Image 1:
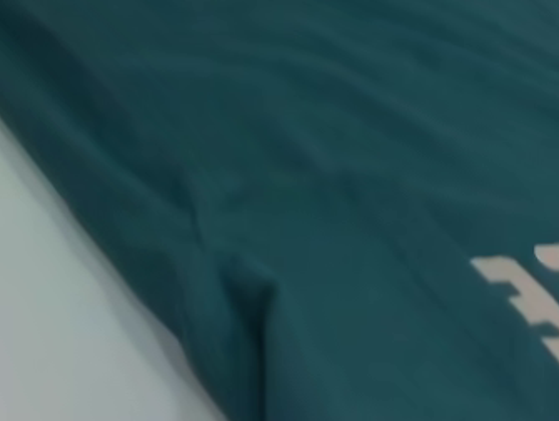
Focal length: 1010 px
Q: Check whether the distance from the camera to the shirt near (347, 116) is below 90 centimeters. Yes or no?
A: Yes.
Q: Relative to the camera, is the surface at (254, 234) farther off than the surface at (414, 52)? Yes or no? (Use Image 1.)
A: No.
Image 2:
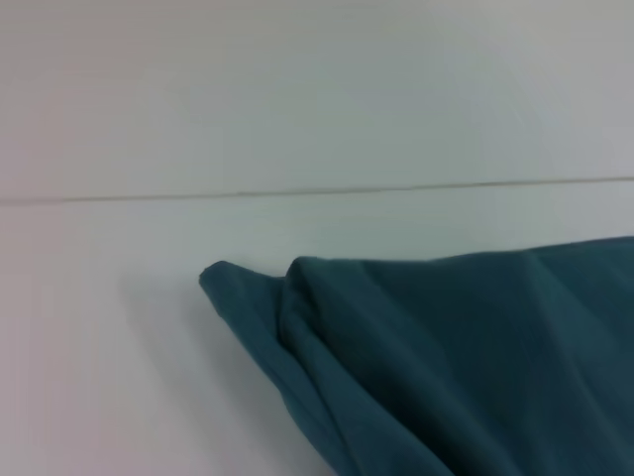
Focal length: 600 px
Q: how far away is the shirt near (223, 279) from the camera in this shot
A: It's about 27.0 centimeters away.
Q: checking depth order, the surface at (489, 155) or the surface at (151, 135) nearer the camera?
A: The surface at (151, 135) is nearer the lens.
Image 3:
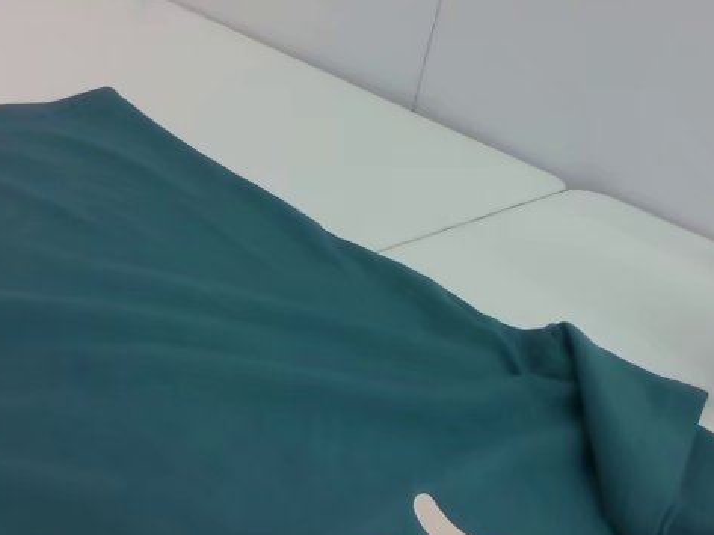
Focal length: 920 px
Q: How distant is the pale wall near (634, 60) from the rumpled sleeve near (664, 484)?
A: roughly 48.1 centimeters
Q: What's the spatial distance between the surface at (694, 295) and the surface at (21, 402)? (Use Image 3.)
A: Approximately 46.5 centimeters.
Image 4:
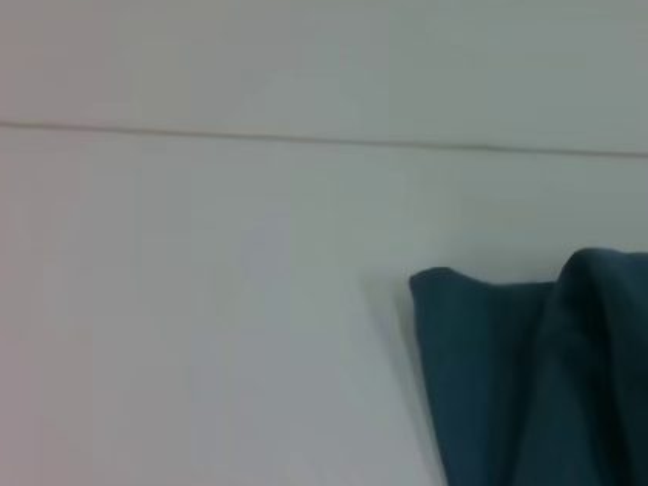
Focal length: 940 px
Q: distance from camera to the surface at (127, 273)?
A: Around 26.0 centimeters.
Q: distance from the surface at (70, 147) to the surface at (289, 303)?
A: Somewhere around 8.3 centimeters.
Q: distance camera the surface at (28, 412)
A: Depth: 22.9 centimeters.
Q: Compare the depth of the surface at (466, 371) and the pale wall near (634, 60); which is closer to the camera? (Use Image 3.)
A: The surface at (466, 371).
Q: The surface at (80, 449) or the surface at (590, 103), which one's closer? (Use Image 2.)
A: It's the surface at (80, 449).
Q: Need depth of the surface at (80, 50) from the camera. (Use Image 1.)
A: I'd estimate 39.0 centimeters.
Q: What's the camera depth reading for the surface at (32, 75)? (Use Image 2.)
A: About 33.7 centimeters.
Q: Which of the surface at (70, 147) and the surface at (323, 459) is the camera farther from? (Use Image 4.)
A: The surface at (70, 147) lies farther out.
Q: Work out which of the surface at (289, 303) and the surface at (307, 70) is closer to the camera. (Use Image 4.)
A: The closer one is the surface at (289, 303).
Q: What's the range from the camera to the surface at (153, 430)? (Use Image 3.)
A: The surface at (153, 430) sits about 37.4 centimeters away.
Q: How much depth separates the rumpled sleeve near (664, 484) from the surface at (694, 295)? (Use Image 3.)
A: Just about 24.7 centimeters.
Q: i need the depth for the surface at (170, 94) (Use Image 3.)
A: Maybe 78.3 centimeters.
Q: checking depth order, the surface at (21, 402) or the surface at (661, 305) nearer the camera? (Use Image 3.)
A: The surface at (21, 402) is the nearer one.
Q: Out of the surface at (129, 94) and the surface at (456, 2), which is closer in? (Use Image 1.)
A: the surface at (129, 94)
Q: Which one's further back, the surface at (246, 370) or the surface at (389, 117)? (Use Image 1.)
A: The surface at (389, 117), by depth.
